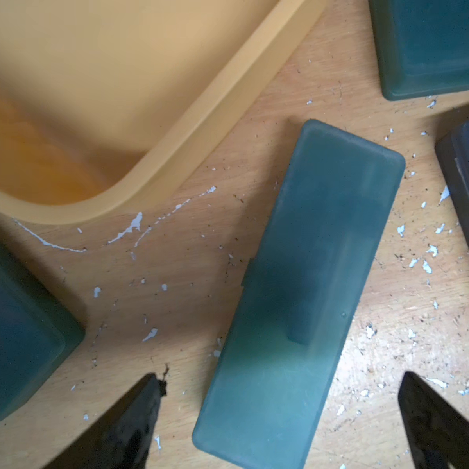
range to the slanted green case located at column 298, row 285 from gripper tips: 7 cm.
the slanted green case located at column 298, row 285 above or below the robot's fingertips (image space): Above.
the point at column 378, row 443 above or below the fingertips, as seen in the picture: Below.
